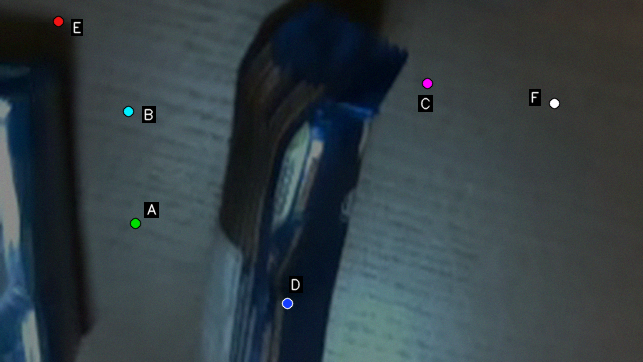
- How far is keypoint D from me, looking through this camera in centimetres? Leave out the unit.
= 17.0
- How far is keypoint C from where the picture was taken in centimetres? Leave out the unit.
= 17.4
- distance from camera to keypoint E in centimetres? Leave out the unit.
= 17.6
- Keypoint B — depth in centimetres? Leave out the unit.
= 18.4
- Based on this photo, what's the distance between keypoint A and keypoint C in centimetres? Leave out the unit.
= 7.7
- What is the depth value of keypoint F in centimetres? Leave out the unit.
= 17.3
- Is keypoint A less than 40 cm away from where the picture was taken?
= yep
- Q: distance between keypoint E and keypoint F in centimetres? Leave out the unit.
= 10.9
